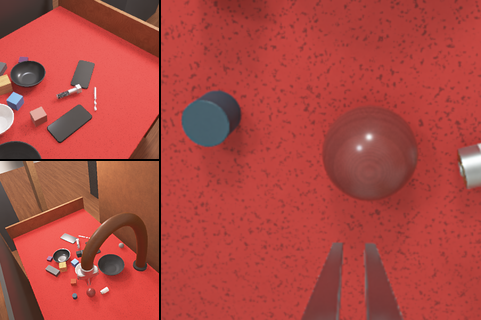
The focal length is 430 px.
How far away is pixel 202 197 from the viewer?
31.0 cm

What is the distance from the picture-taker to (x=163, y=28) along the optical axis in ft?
0.872

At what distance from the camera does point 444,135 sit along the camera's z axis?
0.270m

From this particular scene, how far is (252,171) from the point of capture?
0.297 metres

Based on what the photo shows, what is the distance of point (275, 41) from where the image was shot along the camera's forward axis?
26.0cm

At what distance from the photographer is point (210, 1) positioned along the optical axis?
0.839ft

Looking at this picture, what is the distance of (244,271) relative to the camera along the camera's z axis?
331 mm

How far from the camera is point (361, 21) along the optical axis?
0.249m

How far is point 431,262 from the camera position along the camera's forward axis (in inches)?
12.15
